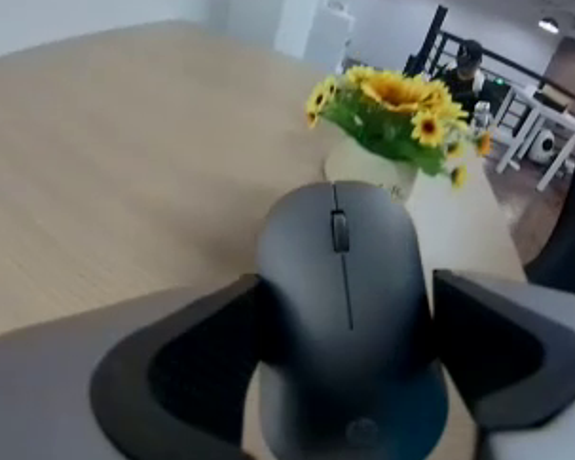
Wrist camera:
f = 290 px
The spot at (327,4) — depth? Roughly 142 centimetres.
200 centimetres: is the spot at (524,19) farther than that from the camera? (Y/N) Y.
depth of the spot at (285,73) Roughly 64 centimetres.
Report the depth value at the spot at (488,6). Roughly 321 centimetres.
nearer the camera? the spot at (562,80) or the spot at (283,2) The spot at (283,2).
